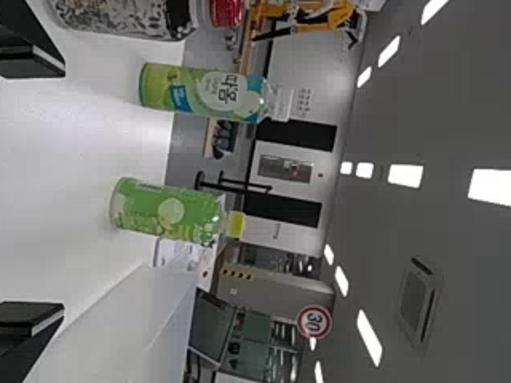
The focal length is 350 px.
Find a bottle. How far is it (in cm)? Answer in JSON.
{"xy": [225, 96], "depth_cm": 39.1}
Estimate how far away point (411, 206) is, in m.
4.420
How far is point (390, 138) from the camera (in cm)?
586.2
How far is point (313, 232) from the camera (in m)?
9.716
